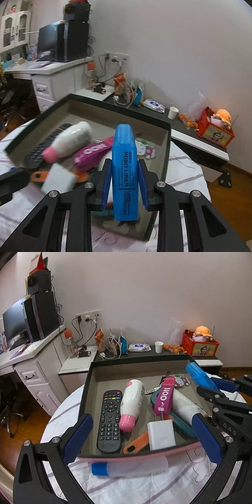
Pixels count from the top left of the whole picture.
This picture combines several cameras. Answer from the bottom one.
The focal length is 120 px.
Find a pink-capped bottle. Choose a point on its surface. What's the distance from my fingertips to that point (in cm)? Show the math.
Where the fingertips would meet: pixel (140, 410), depth ≈ 13.1 cm
Pink-capped bottle: pixel (131, 405), depth ≈ 21.2 cm
Forward = object depth - fingertip depth = 21.2 - 13.1 = 8.1 cm
Right of the fingertips ≈ -1.7 cm
Down from the fingertips ≈ 1.1 cm
Total distance = sqrt(forward^2 + right^2 + down^2) = sqrt(8.1^2 + (-1.7)^2 + 1.1^2) = 8.3 cm
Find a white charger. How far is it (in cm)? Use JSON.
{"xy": [161, 435], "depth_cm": 16.9}
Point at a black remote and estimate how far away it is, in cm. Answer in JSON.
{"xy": [110, 419], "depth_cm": 21.8}
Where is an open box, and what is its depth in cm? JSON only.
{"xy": [125, 366], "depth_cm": 31.5}
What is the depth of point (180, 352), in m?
1.067
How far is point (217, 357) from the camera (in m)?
1.266
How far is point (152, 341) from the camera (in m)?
1.109
